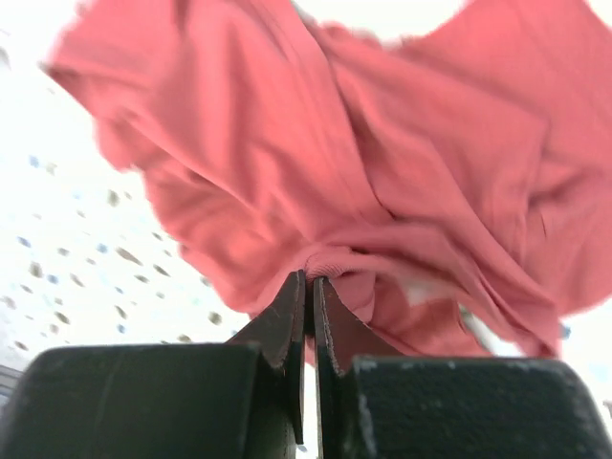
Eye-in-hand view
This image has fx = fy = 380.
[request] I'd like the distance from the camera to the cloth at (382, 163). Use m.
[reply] 0.224 m
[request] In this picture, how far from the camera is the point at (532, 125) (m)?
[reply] 0.202 m
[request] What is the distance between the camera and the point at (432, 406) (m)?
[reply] 0.031 m
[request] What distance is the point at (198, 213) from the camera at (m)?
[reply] 0.264 m
